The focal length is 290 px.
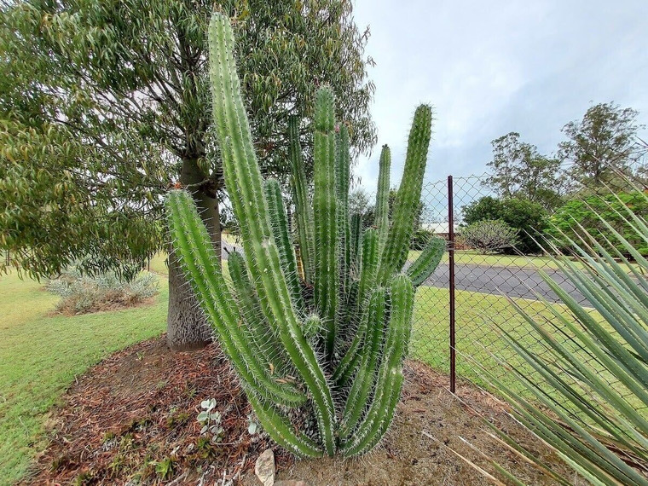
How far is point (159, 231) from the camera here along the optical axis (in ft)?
8.47

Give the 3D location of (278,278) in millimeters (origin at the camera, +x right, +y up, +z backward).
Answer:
(-247, -192, -1571)

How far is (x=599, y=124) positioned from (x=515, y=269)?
55.5 feet

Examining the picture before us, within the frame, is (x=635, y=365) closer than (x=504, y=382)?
Yes

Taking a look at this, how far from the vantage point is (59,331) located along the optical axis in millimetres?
5203

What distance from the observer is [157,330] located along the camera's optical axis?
184 inches

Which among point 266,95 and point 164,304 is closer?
point 266,95

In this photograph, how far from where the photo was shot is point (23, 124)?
85.1 inches

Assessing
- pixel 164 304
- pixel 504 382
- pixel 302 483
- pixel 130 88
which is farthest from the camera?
pixel 164 304

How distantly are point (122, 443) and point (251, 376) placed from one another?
150cm

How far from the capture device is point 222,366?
9.64 feet

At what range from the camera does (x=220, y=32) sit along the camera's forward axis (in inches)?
62.7

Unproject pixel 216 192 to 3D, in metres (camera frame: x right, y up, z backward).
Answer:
(-1.23, 0.58, -3.32)

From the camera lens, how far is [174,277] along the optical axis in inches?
134

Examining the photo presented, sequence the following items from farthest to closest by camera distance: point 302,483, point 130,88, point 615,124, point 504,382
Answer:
point 615,124 → point 504,382 → point 130,88 → point 302,483

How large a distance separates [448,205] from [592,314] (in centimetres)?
314

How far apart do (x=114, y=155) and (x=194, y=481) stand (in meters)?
2.50

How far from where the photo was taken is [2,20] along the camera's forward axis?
87.8 inches

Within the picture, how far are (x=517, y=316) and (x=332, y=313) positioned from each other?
3920 mm

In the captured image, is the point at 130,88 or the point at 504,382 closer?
the point at 130,88

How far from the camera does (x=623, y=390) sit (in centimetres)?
284

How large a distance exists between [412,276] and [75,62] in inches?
119

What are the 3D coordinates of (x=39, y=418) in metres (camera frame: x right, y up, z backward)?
(-2.63, -1.62, -2.69)
